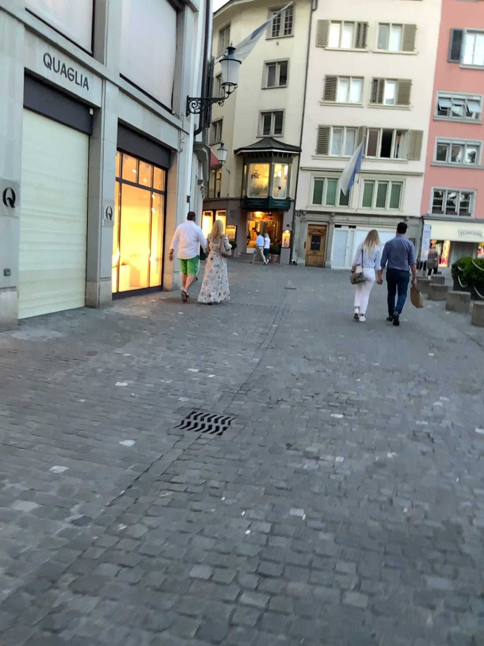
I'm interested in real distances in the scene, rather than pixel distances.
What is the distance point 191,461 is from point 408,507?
125 centimetres

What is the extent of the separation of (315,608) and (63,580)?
95cm

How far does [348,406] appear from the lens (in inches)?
176

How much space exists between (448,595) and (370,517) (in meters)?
0.59

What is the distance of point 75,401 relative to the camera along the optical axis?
4.14 m

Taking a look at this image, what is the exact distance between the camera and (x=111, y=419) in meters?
3.85

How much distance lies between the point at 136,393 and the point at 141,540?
2206 millimetres

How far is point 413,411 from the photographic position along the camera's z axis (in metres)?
4.44

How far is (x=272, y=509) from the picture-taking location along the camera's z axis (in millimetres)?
2656

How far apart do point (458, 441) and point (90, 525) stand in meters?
2.60

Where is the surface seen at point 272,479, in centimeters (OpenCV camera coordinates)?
(17, 91, 301)

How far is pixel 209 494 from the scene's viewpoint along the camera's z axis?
110 inches

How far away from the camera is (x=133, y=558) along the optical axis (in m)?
2.20

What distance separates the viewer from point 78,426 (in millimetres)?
3645

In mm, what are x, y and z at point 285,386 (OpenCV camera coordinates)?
(406, 650, 4980)

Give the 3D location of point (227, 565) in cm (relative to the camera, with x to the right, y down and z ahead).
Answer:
(-6, 101, 218)

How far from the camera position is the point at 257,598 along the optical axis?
1.98 metres
